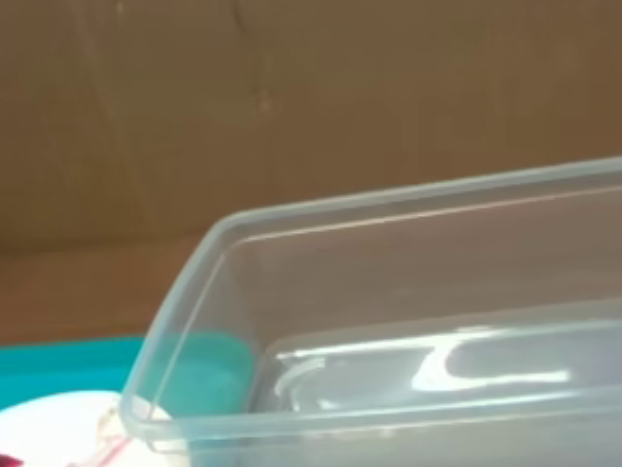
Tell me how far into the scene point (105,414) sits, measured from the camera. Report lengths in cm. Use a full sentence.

From the viewpoint of this photo, point (105,414) is 40.0 cm away.

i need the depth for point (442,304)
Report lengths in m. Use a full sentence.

The range from the camera to point (442,304) is 0.422 m.

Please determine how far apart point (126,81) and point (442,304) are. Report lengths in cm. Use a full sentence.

Measured point to point, point (126,81) and point (442,304) are 36.3 cm apart.

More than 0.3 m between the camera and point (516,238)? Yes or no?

yes

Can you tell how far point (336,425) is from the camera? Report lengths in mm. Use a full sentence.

The estimated depth of point (336,425) from the camera is 236 mm.

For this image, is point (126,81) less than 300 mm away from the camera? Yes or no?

no

